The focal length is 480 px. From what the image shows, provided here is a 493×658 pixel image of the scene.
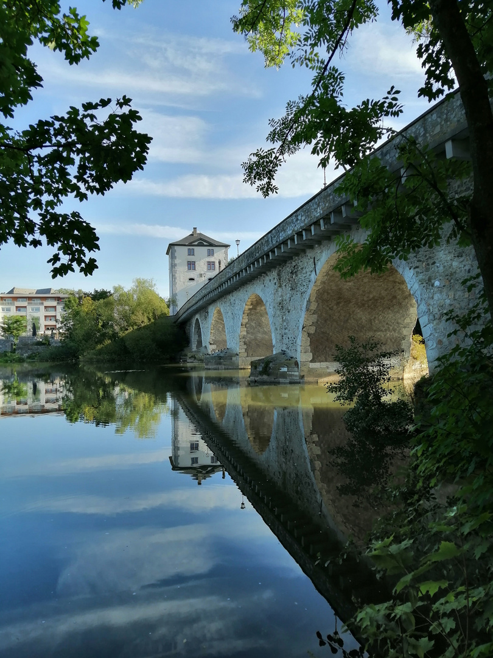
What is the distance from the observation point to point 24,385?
18.7m

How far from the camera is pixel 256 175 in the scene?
4770 mm

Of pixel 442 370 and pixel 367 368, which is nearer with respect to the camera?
pixel 442 370

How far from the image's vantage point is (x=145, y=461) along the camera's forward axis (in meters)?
6.04

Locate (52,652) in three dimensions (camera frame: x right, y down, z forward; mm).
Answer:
(-937, 1556, 2326)

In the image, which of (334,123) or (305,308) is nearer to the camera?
(334,123)

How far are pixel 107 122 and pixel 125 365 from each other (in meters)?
30.1

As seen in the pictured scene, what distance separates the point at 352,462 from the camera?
17.8 feet

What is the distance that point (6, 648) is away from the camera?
2.35 meters

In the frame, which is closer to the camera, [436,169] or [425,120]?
[436,169]

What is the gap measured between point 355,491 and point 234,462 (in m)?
1.75

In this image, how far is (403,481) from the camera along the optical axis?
458 cm

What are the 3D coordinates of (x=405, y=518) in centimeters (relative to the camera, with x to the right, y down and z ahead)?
(115, 136, 349)

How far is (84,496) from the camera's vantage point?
478 centimetres

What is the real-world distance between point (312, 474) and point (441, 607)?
3.37 meters

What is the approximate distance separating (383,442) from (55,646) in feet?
15.7

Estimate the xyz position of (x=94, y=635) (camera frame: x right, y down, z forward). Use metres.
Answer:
(-0.77, 1.56, 2.46)

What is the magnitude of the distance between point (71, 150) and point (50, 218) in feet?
1.71

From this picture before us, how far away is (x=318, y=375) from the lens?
14.4 m

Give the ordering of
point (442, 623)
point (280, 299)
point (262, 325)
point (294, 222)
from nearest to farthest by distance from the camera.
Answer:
point (442, 623)
point (294, 222)
point (280, 299)
point (262, 325)

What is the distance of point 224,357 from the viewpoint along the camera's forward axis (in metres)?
23.2

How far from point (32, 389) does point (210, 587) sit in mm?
15846

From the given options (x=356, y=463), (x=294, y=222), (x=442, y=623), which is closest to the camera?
(x=442, y=623)
